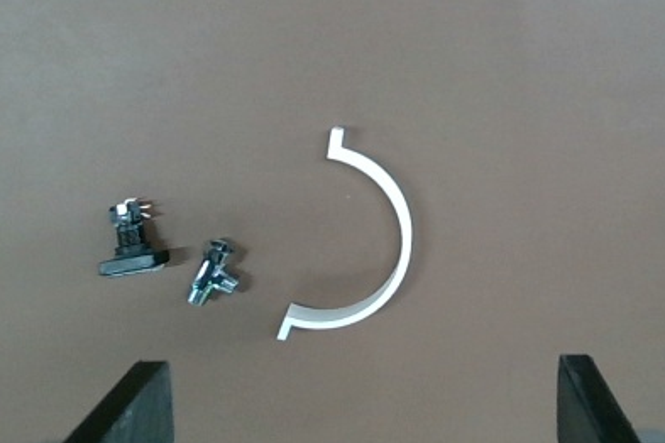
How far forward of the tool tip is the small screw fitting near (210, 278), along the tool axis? About 40.3 centimeters along the axis.
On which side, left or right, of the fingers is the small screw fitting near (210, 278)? Going by the photo, left.
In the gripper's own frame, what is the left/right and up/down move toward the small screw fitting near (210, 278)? It's 16.6 centimeters to the left and 10.8 centimeters down.
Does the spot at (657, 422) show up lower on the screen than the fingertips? Yes.
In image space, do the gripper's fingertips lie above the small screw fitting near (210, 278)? No.
